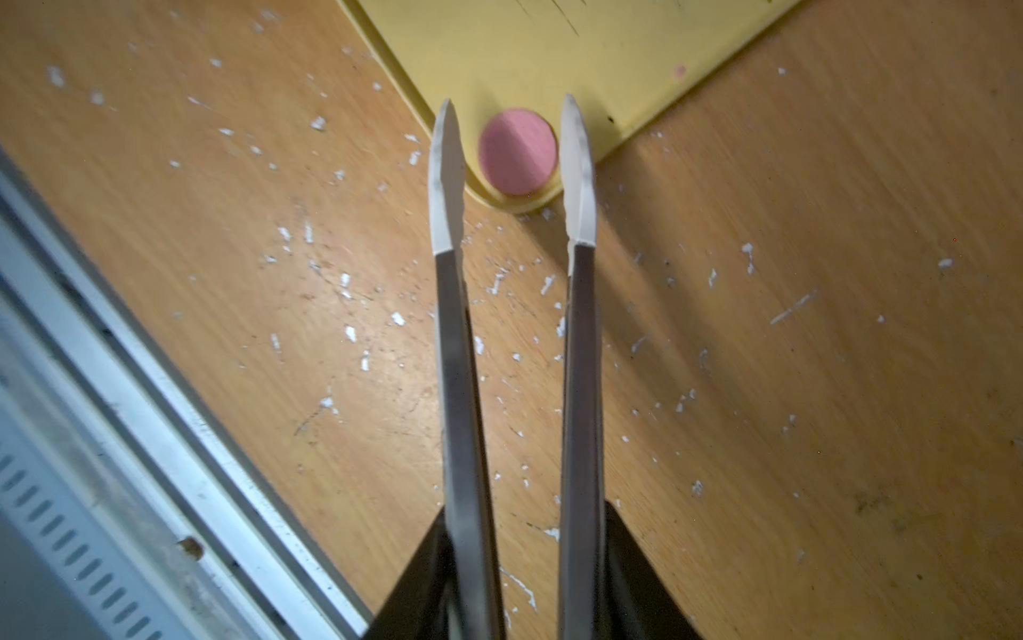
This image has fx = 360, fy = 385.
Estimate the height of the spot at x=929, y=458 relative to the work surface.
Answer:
0.0 cm
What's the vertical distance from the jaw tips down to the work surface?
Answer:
11.4 cm
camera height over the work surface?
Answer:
20.6 cm
